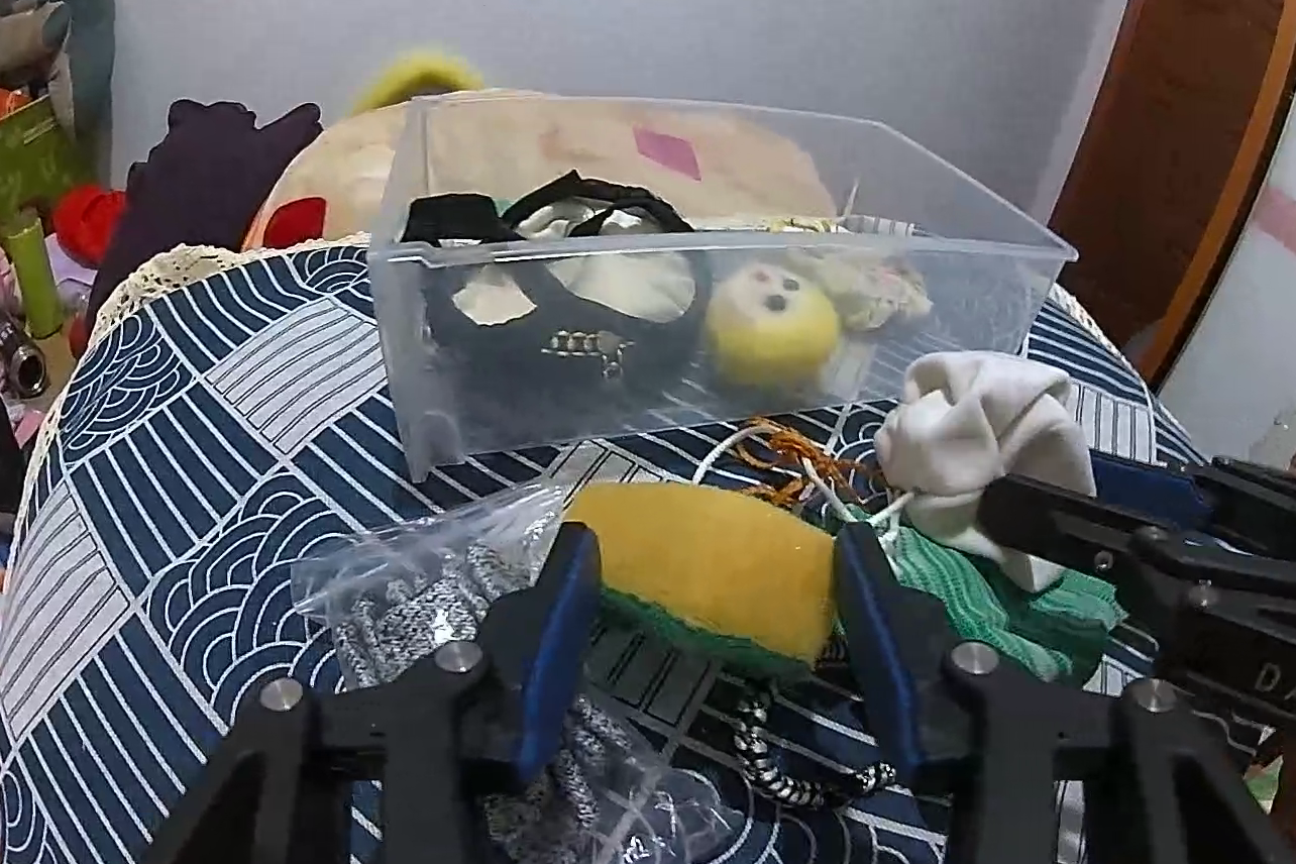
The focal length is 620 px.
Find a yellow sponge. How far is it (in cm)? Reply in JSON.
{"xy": [716, 570], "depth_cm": 11.8}
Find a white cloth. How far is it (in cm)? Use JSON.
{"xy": [979, 416], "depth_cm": 15.2}
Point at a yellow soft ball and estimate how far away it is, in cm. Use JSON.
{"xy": [771, 325], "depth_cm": 19.1}
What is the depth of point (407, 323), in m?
0.140
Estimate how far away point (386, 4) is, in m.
1.077
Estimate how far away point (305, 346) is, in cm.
20.9
